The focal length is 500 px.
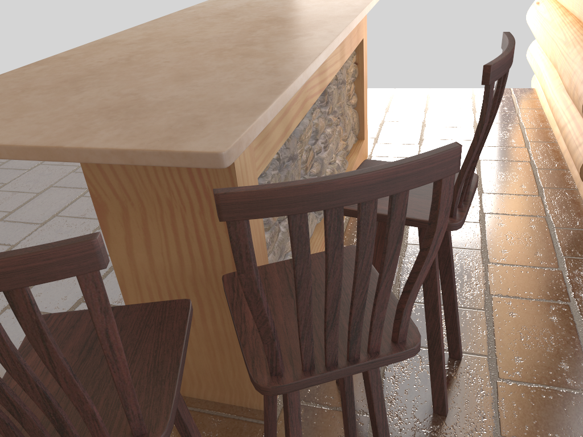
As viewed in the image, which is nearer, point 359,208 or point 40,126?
point 359,208

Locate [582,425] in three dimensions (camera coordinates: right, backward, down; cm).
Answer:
(105, -183, 75)

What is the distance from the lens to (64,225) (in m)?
3.48

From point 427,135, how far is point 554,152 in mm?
995

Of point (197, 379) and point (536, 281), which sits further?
point (536, 281)

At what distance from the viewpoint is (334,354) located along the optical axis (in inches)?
40.3

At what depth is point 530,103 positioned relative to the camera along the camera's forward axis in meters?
4.83

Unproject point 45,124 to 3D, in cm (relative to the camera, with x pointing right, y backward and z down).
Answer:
(-64, -131, -24)

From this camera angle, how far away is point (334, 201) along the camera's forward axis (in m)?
0.76

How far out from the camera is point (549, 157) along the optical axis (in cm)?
376

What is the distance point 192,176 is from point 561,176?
2.93 metres

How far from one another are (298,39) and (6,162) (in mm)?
3714

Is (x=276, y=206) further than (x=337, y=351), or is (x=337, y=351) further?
(x=337, y=351)

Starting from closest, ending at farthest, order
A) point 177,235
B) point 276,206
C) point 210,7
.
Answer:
1. point 276,206
2. point 177,235
3. point 210,7

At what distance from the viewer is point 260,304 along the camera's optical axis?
877 millimetres

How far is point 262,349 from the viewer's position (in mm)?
1105

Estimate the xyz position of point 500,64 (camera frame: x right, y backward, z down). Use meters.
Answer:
(0.52, -1.25, -0.38)

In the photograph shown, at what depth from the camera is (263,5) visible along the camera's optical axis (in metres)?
3.00

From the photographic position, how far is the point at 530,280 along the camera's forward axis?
2555 millimetres

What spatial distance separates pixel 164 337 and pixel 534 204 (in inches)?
109

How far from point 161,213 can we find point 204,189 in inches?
7.7

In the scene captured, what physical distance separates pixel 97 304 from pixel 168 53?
4.95ft

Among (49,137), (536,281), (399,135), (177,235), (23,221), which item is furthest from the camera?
(399,135)
